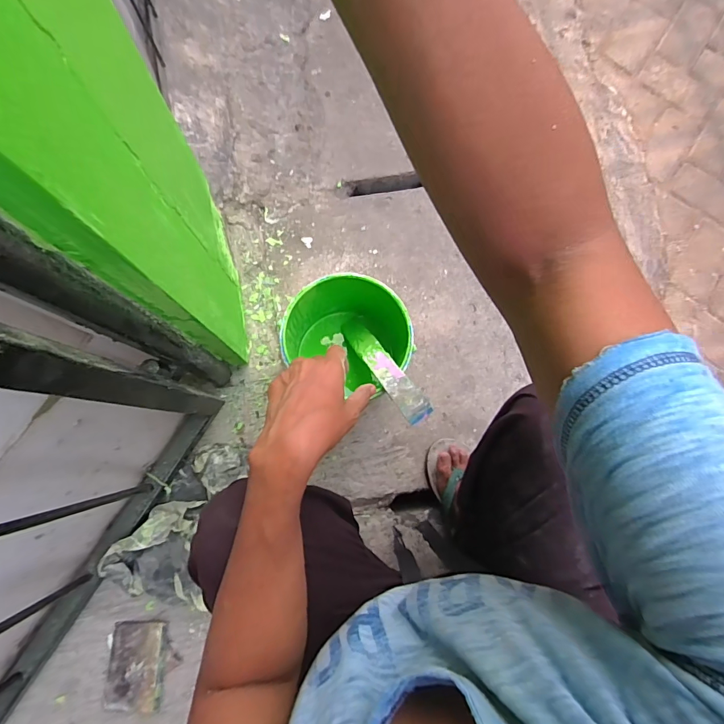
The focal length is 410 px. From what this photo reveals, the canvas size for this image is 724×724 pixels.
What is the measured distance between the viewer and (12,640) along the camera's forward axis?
21.63 inches

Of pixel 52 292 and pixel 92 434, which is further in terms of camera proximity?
pixel 92 434

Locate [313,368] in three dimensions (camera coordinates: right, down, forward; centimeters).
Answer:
(-4.3, 0.6, 35.1)

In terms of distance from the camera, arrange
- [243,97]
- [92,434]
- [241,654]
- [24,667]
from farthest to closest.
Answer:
[243,97] → [24,667] → [92,434] → [241,654]

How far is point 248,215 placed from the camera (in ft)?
2.539

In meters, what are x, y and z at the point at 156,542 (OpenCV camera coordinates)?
(-0.310, 0.272, 0.606)

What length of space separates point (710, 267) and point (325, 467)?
1072 mm

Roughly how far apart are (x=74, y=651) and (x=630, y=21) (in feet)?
5.911

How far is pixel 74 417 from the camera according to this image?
0.423m

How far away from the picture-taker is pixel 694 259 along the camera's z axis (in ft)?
3.397

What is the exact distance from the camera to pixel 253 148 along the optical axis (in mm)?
774

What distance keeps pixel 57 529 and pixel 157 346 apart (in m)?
0.296

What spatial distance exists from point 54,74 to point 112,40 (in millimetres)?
123

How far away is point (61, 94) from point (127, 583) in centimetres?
62.7

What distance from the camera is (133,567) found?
60.8 centimetres

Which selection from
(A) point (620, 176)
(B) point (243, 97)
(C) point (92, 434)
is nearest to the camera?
(C) point (92, 434)

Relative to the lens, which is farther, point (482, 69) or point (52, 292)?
point (52, 292)

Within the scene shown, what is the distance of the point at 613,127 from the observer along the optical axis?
98.3cm

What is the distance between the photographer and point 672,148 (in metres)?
1.023

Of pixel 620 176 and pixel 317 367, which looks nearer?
pixel 317 367

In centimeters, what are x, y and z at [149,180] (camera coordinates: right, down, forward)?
(-20.6, -17.5, 39.4)

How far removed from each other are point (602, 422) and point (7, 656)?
2.592 feet

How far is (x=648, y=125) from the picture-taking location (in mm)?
1037
